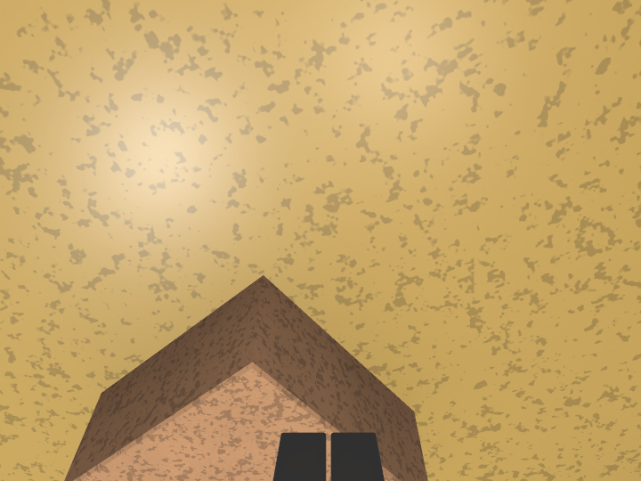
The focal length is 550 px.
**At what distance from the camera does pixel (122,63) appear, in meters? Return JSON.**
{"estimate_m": 0.120}

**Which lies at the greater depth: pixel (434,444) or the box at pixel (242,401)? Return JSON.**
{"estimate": "pixel (434,444)"}

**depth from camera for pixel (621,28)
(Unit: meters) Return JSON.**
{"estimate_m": 0.117}

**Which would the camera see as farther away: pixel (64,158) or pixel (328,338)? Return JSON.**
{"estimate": "pixel (328,338)"}

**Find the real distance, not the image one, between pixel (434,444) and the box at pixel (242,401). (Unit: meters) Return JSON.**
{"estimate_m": 0.089}

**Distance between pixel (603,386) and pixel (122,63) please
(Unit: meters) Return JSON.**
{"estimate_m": 0.165}

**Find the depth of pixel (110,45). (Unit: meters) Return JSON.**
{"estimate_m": 0.118}

